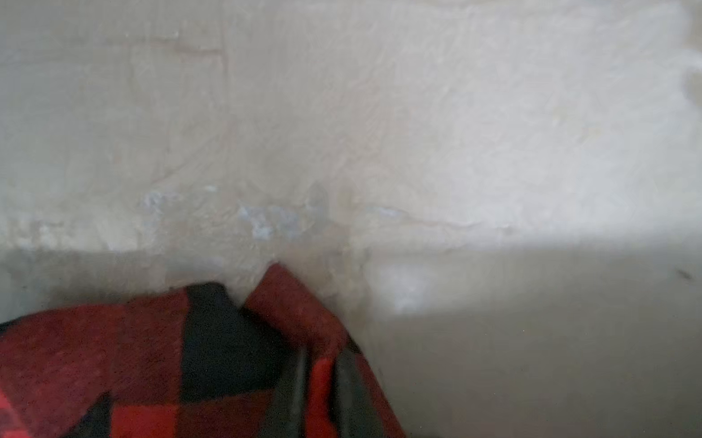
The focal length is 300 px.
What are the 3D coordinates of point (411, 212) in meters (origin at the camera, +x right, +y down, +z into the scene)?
(0.017, -0.002, 0.092)

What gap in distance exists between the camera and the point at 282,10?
74 millimetres

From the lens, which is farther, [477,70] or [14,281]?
[14,281]

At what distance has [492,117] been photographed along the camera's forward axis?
83mm

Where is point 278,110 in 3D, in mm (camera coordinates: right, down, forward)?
(-21, -29, 83)

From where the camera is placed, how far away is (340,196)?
0.299 ft

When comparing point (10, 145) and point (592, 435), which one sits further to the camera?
point (592, 435)

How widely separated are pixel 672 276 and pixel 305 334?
0.349ft

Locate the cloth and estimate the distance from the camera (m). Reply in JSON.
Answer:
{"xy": [93, 377], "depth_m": 0.096}

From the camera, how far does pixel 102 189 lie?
0.303ft

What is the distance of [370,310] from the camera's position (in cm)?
10.4

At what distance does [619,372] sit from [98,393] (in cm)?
16.8

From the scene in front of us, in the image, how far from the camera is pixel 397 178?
0.089m

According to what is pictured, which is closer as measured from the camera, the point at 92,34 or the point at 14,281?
the point at 92,34

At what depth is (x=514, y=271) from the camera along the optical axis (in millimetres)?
98

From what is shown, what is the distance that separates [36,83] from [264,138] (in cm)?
7.4

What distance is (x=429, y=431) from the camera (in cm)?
12.1

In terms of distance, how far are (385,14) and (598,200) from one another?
0.075 metres
